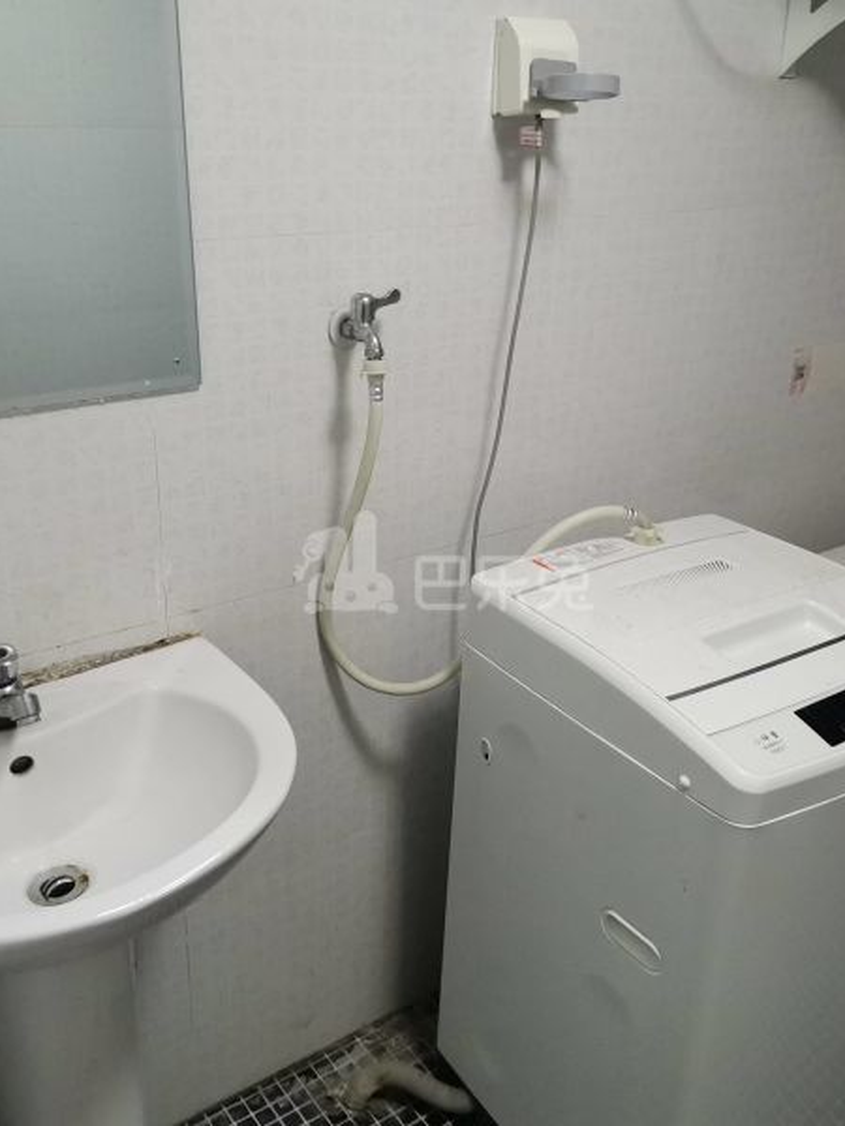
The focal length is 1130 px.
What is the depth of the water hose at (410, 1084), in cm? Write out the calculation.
Endpoints: (342, 1089), (471, 1095)
Real size ~ 19.8 cm
Apparent size = sqrt((471 - 342)**2 + (1095 - 1089)**2) = 129 px
Depth = focal length * real size / apparent size = 1130 * 19.8 / 129 = 173.4 cm
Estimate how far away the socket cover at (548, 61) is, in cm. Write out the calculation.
Endpoints: (491, 79), (618, 78)
Real size ~ 15.2 cm
Apparent size = sqrt((618 - 491)**2 + (79 - 78)**2) = 127 px
Depth = focal length * real size / apparent size = 1130 * 15.2 / 127 = 135.2 cm
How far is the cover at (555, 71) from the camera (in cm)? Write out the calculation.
Endpoints: (491, 79), (618, 78)
Real size ~ 15.2 cm
Apparent size = sqrt((618 - 491)**2 + (79 - 78)**2) = 127 px
Depth = focal length * real size / apparent size = 1130 * 15.2 / 127 = 135.2 cm
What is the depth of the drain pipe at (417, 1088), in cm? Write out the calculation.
Endpoints: (342, 1095), (475, 1102)
Real size ~ 20.4 cm
Apparent size = sqrt((475 - 342)**2 + (1102 - 1095)**2) = 133 px
Depth = focal length * real size / apparent size = 1130 * 20.4 / 133 = 173.3 cm
